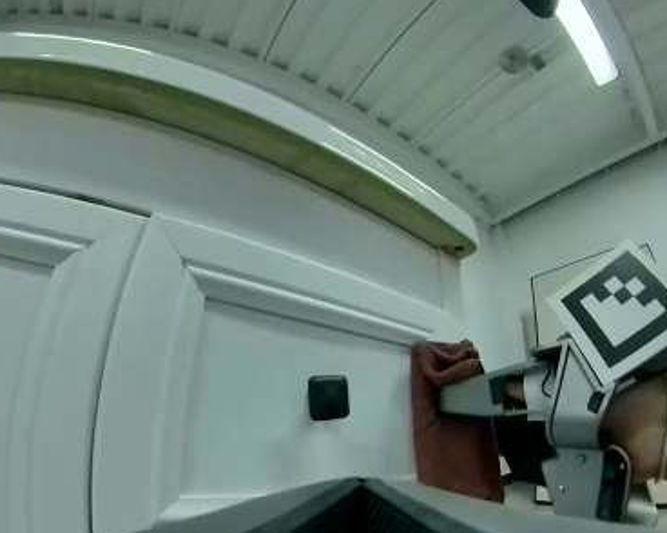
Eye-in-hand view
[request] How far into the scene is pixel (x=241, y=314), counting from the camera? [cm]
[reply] 18.2 centimeters
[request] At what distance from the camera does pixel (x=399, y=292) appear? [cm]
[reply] 27.4 centimeters
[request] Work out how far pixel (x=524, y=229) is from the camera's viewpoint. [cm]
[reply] 252.2 centimeters
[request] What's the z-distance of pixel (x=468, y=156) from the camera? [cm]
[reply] 244.9 centimeters
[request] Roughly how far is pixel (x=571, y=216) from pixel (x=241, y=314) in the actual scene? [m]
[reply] 3.025 meters
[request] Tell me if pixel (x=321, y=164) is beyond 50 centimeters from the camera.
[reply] no
